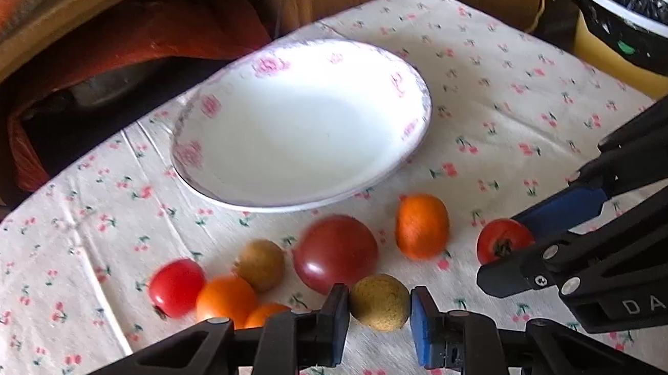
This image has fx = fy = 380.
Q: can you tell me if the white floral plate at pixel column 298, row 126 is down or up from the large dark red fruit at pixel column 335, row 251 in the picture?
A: up
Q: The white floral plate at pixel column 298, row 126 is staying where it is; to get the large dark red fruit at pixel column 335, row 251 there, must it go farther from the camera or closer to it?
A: farther
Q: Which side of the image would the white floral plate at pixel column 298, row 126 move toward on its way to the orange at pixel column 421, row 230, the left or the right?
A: right
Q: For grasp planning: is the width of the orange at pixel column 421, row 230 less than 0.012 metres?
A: no
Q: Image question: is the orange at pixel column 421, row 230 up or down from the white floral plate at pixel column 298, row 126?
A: down
